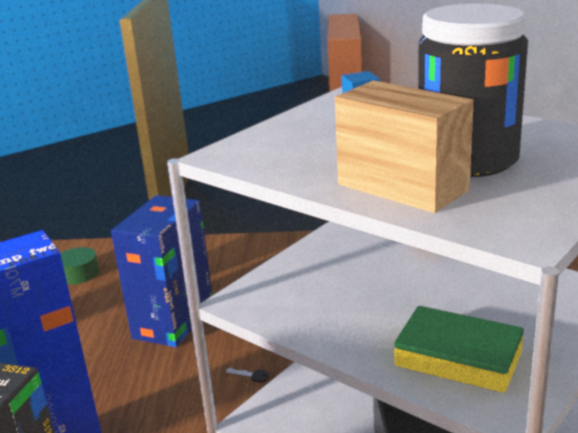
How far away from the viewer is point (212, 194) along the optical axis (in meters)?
2.95

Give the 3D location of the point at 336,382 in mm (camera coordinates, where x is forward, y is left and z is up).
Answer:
(825, -52, -179)

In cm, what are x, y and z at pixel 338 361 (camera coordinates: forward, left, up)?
(62.2, -4.0, -11.8)

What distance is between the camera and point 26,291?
673 millimetres

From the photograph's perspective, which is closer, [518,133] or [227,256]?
[518,133]

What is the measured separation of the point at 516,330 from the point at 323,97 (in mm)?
311

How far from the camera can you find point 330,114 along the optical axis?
727 millimetres

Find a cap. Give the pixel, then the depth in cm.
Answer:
[80, 265], 106.4 cm

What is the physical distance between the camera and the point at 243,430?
769 mm

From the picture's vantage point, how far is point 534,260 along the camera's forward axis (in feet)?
1.51

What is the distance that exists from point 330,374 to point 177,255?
0.33m

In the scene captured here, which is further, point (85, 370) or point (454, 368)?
point (85, 370)

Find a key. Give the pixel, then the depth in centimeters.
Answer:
(253, 375), 85.9 centimeters

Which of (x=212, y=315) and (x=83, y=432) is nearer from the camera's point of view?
(x=212, y=315)

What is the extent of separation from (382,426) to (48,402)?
0.31m

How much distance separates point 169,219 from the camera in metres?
0.90

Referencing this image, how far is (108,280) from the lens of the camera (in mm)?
1078

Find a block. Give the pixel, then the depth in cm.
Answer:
(404, 144), 52.3 cm

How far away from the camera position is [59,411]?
0.73 m

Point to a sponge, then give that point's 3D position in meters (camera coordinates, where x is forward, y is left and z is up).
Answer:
[460,348], at (0.586, -0.133, -0.102)

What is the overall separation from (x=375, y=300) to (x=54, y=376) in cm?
30.5
